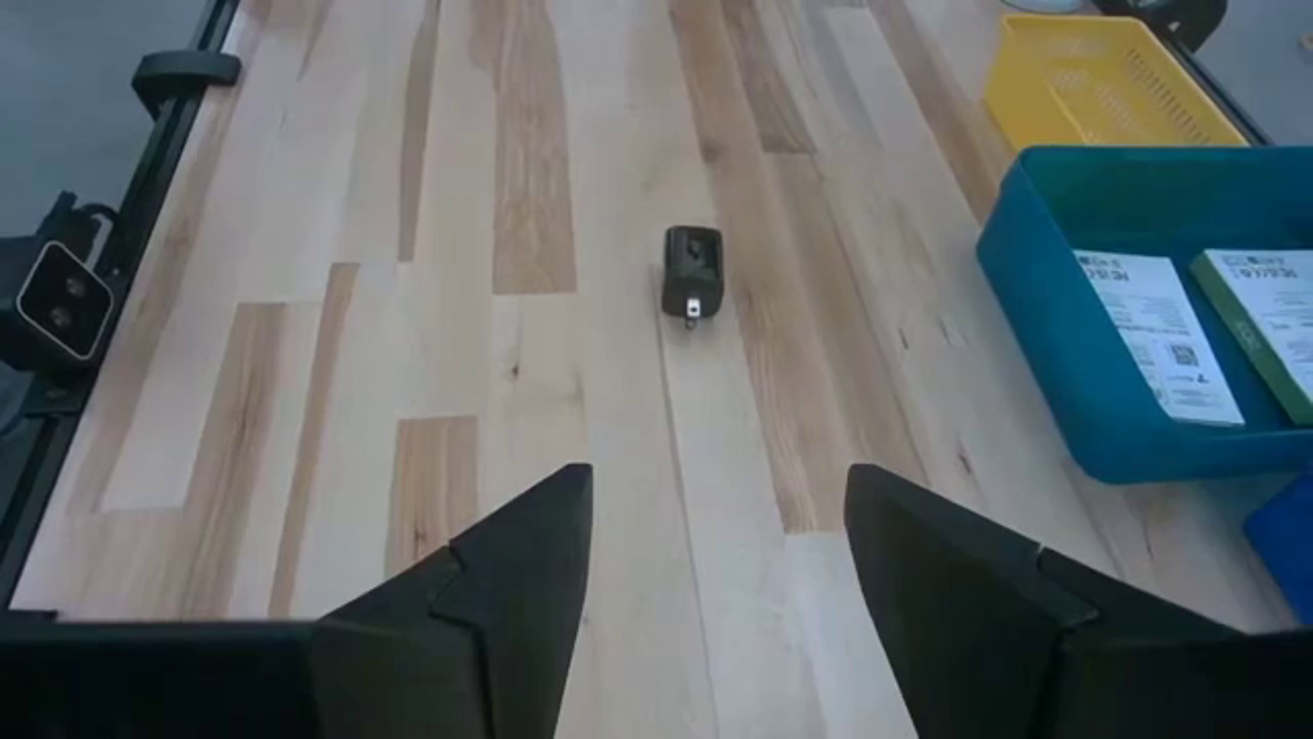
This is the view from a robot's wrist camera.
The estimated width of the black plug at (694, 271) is 31 mm.
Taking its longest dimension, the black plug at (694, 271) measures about 54 mm.
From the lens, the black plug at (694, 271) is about 346 mm away.
